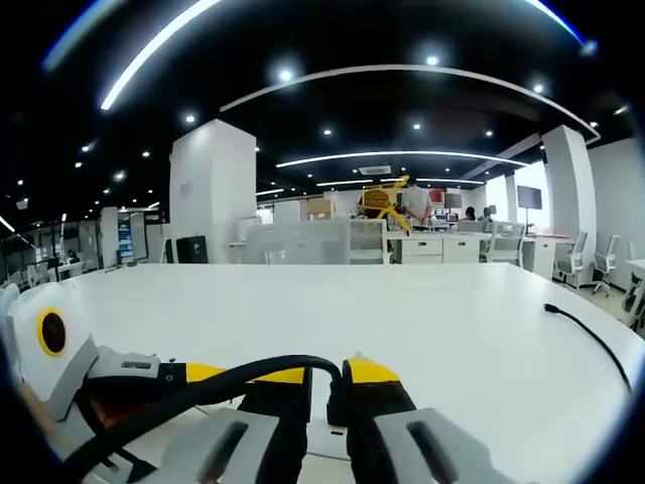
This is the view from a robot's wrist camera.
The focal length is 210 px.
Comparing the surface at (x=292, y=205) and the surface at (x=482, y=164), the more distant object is the surface at (x=482, y=164).
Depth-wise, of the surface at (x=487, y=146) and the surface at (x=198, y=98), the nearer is the surface at (x=198, y=98).
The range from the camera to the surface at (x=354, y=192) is 5.1 meters.
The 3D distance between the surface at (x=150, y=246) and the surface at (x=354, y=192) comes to 8.4 meters.
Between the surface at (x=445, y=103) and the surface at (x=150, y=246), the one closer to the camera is the surface at (x=445, y=103).
